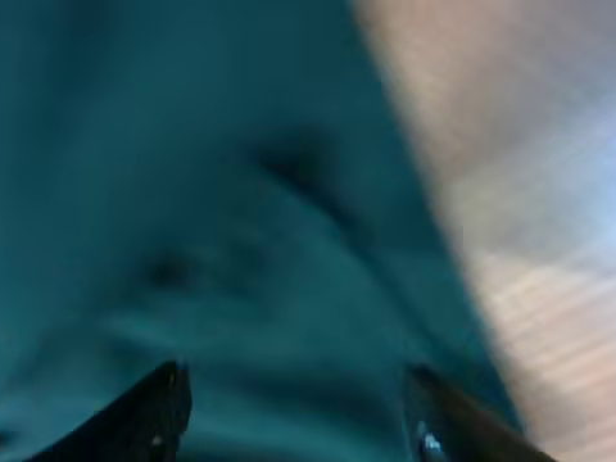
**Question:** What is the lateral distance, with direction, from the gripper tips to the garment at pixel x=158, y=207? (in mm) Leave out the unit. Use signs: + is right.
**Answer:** -48

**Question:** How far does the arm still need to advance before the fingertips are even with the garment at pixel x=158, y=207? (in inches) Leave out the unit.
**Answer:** 2.5

